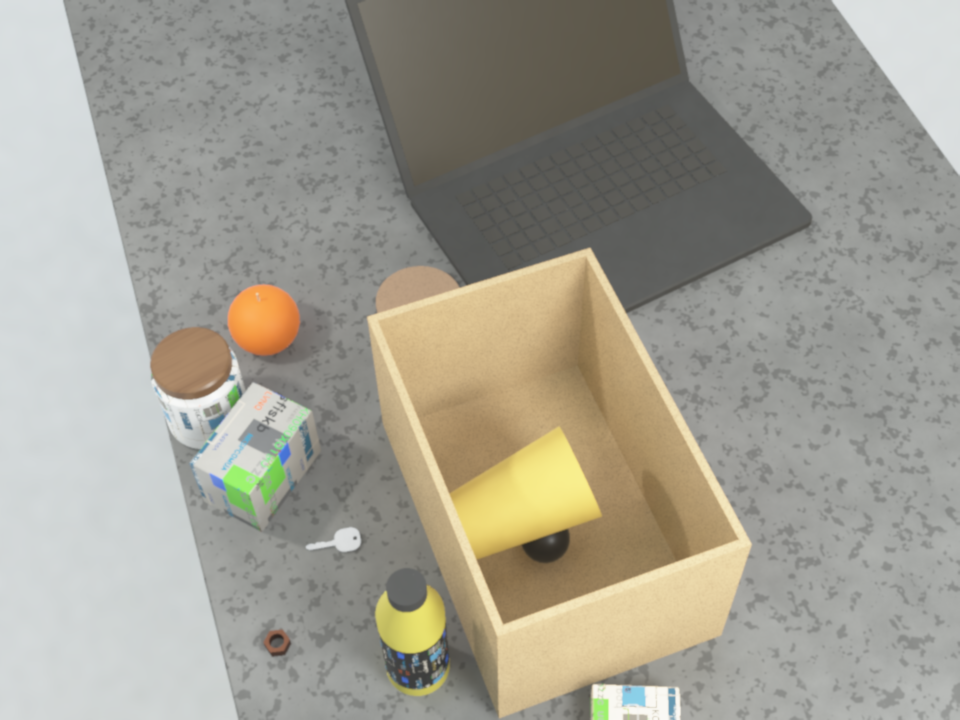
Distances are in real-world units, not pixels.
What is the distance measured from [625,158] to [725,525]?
528mm

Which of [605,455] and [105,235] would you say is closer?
[605,455]

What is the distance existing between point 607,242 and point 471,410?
0.236m

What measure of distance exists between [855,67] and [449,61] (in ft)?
1.558

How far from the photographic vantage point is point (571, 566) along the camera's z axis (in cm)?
116.0

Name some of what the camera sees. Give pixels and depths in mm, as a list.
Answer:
- box (256, 456): 1149 mm
- nut (274, 636): 1126 mm

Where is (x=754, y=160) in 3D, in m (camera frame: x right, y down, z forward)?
(0.289, -0.210, 1.409)

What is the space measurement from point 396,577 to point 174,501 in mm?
1158

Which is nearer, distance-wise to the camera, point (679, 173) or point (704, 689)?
point (704, 689)

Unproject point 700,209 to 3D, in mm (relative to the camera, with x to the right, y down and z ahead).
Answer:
(226, -154, 1372)

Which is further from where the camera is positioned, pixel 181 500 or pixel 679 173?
pixel 181 500

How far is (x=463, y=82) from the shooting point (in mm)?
1369

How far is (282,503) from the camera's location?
1201 millimetres

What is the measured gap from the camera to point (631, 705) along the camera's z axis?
3.492ft

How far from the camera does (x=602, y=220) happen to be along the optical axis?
1365 millimetres

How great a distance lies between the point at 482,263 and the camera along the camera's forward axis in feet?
4.389

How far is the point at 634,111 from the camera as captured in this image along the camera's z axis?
1.452 metres

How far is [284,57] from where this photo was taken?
152.6 cm
